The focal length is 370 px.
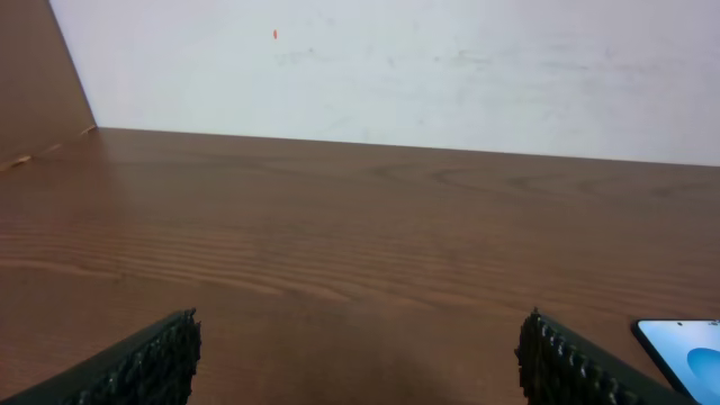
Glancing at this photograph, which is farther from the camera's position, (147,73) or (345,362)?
(147,73)

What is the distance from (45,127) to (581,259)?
2.531 ft

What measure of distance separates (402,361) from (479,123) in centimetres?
42.5

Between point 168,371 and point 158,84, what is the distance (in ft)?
2.118

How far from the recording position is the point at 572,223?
1.420 feet

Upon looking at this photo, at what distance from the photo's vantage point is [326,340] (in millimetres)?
287

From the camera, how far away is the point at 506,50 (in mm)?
523

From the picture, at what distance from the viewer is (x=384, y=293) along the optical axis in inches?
13.03

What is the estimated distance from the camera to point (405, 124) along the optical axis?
0.595 meters

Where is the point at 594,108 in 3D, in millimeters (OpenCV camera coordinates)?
(354, -144, 554)

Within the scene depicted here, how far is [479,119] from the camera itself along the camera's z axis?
58.0 centimetres

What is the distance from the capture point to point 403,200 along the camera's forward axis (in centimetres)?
46.7

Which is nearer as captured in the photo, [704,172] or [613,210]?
[613,210]

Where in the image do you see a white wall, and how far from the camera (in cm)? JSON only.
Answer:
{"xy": [394, 69], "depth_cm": 55.2}

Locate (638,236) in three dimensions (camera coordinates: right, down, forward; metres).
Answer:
(0.314, 0.039, 0.412)

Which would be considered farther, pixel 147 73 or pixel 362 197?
pixel 147 73

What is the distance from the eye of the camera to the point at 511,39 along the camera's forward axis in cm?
51.5

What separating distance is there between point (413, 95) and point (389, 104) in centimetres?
3.9
